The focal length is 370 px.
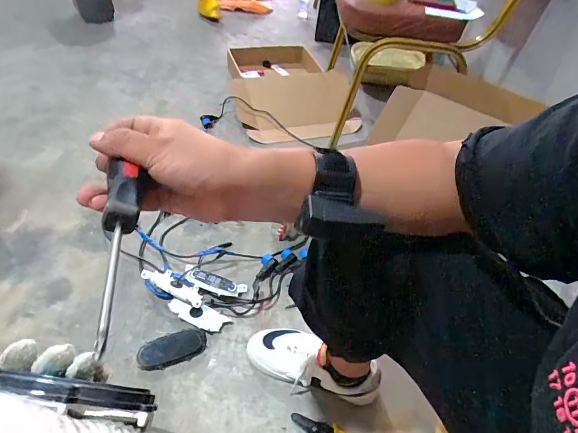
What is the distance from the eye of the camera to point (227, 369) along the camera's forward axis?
2.571 feet

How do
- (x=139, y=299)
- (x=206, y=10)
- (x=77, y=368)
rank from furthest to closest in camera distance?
1. (x=206, y=10)
2. (x=139, y=299)
3. (x=77, y=368)

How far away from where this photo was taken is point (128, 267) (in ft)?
3.096

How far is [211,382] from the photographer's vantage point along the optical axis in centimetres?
76.7

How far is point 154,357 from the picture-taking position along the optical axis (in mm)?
767

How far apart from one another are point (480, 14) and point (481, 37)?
0.068m

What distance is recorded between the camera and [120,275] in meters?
0.929

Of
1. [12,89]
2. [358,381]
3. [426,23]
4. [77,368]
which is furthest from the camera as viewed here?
[12,89]

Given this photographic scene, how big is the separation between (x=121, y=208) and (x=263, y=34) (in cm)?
251.4

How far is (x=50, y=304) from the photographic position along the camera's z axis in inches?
34.22

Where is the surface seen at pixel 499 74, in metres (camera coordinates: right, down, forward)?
(0.678, -0.456, 1.196)

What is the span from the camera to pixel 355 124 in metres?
1.561

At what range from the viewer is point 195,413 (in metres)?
0.724

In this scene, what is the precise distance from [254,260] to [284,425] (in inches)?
15.85

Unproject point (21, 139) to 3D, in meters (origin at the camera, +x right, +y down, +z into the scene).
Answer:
(-0.939, -0.271, 1.305)

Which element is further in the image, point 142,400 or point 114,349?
point 114,349

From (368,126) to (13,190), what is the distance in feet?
4.062

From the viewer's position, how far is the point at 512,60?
3.851ft

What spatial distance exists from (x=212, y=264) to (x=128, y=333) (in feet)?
0.828

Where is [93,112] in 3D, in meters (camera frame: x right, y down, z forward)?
(-0.898, -0.475, 1.705)

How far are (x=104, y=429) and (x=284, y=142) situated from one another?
4.402ft

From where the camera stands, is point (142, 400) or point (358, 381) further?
point (358, 381)

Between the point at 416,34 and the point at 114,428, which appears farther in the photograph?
the point at 416,34
